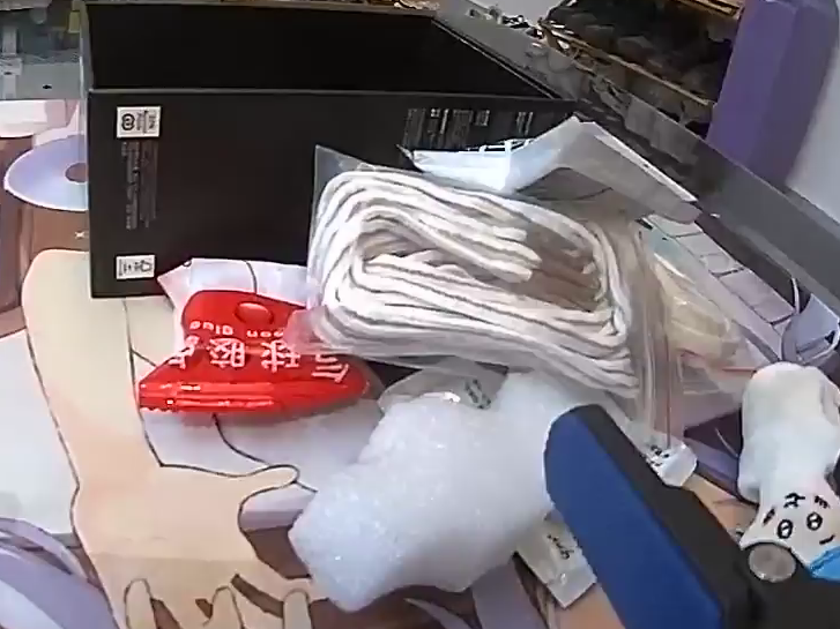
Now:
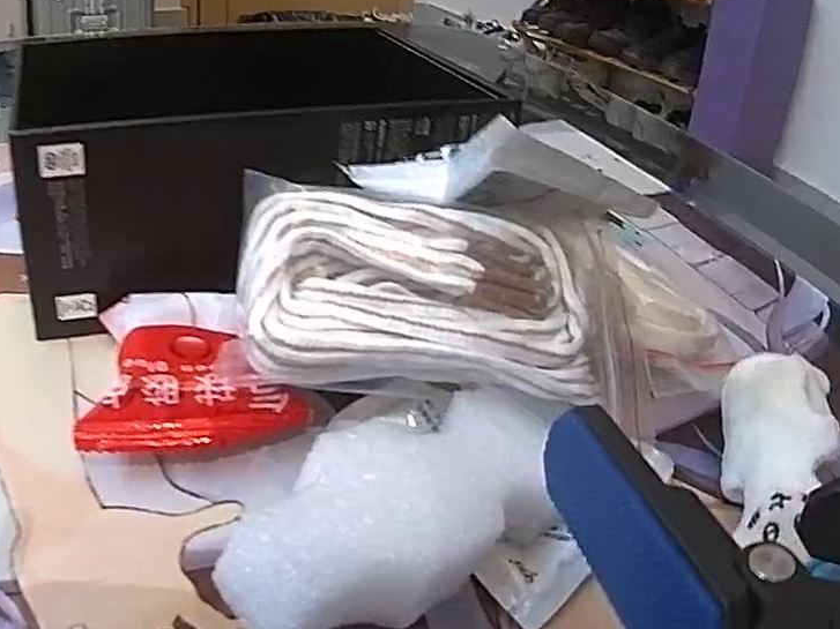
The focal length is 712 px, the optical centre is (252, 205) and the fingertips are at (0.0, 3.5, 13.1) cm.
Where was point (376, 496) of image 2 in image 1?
[447, 465]
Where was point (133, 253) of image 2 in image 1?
[194, 218]
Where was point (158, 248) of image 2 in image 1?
[218, 215]
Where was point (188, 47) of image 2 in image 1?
[249, 21]
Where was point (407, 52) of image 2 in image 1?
[461, 43]
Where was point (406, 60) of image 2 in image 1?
[456, 51]
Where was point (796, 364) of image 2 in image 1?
[813, 375]
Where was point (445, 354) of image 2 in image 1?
[504, 337]
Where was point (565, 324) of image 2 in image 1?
[610, 318]
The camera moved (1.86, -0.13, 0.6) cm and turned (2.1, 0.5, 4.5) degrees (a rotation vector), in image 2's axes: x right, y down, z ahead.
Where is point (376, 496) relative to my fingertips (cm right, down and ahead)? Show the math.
Same point in image 1: (447, 465)
Lens distortion: too large to triangulate
Estimated depth ≈ 12.6 cm
Right of the camera ≈ 2.4 cm
Down from the camera ≈ 5.5 cm
Offset = (right, down, depth) − fingertips = (2.4, 5.5, 12.6) − (0.0, 3.5, 13.1) = (2.4, 2.0, -0.5) cm
Between the fingers? no
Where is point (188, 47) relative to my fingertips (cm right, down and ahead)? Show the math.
Same point in image 1: (249, 21)
Lens distortion: small
With the camera's turn undone = (249, 21) rotated by (-2.1, -0.5, -4.5) degrees = (230, 50)
Shift in x = 230 − 188 = 42 px
Pixels from centre = 230 − 252 = -22 px
Depth = (focal length × move right − pixels from centre × move ahead) ÷ shift = (712 × 1.86 − (-22) × 0.6) ÷ 42 = (1324.32 − (-13.2)) ÷ 42 = 1337.52 ÷ 42 = 31.8 cm
Right of the camera ≈ -2.9 cm
Down from the camera ≈ -7.2 cm
Offset = (right, down, depth) − fingertips = (-2.9, -7.2, 31.8) − (0.0, 3.5, 13.1) = (-2.9, -10.7, 18.7) cm
Between the fingers? no
